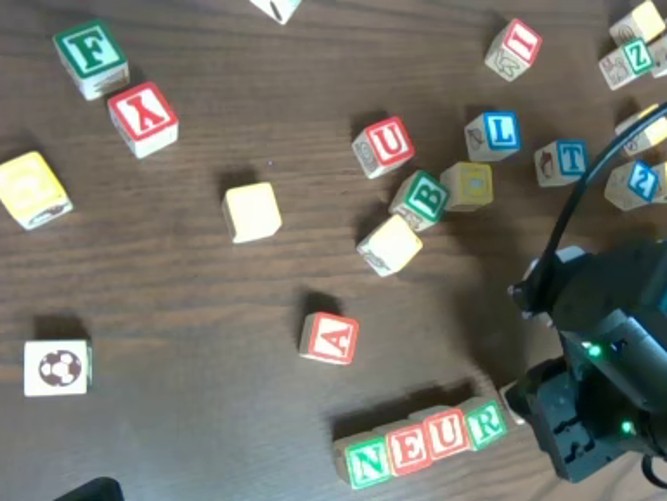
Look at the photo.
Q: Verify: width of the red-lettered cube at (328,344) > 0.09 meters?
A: No.
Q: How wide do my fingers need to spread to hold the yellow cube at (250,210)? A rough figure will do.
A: 0.03 meters.
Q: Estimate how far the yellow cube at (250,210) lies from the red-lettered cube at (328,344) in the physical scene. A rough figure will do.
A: 0.10 meters.
